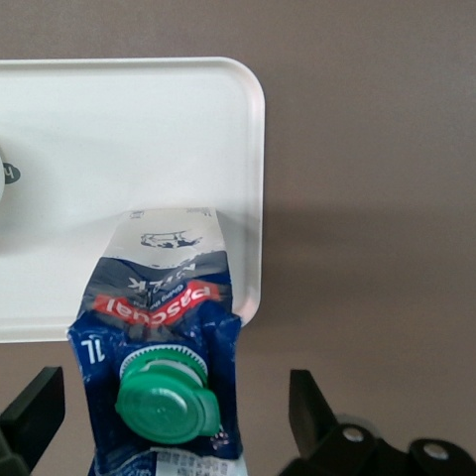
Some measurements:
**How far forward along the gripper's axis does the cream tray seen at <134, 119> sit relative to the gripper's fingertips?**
Roughly 0.144 m ahead of the tips.

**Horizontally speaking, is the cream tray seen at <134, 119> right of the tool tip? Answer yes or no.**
no

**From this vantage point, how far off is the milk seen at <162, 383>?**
0.123 m.

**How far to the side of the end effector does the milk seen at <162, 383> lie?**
It comes to 0.004 m to the left.

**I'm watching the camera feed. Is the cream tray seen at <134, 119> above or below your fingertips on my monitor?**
In the image, the cream tray seen at <134, 119> is above the fingertips.

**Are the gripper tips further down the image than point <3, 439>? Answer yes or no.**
No.

